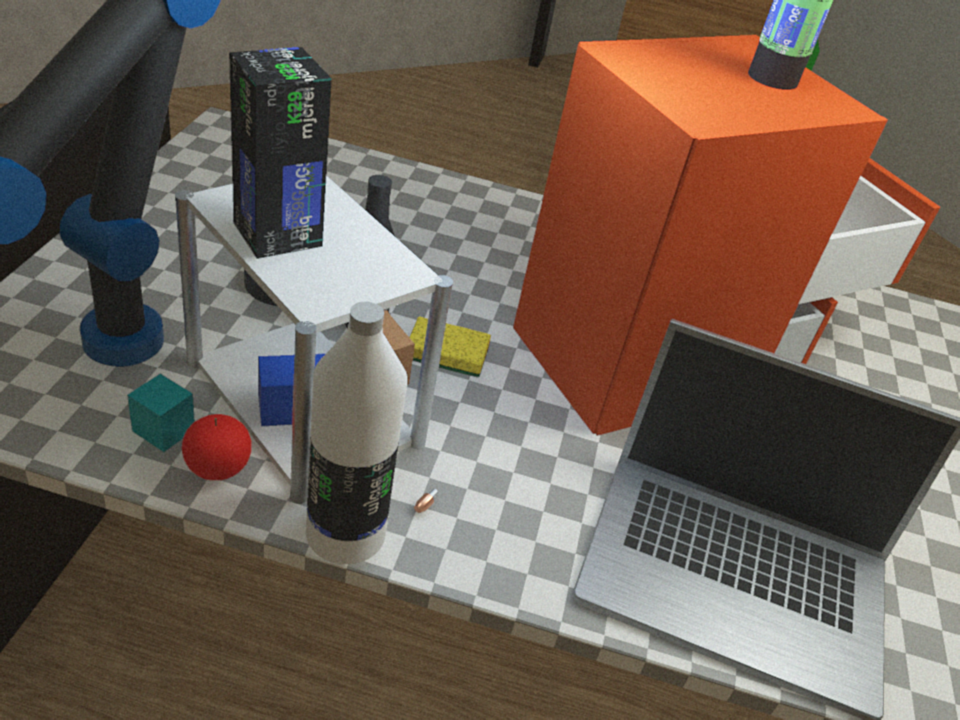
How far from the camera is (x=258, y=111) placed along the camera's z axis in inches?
32.66

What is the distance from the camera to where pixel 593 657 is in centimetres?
95.7

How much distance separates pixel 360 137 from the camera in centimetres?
338.8

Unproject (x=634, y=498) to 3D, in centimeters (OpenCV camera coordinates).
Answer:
(18.6, 16.7, 109.0)

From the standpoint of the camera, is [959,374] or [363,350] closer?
[363,350]

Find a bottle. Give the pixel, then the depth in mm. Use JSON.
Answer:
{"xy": [354, 440], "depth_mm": 844}

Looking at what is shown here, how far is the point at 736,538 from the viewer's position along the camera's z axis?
41.95 inches

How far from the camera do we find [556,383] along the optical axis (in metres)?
1.240

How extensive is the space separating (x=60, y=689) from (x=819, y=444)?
1.396 metres

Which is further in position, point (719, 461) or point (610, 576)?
point (719, 461)

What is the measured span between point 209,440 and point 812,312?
2.740 ft

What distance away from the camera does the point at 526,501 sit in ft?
3.527

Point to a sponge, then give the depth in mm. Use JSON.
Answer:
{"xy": [456, 347], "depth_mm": 1230}

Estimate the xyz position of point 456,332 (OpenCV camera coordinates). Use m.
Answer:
(-0.033, -0.038, 1.254)

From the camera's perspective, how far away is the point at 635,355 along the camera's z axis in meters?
1.099

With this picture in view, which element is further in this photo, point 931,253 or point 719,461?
point 931,253

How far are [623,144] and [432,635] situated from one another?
1.189 meters

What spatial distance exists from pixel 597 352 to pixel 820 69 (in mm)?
3204

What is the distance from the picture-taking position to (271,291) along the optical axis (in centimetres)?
90.2
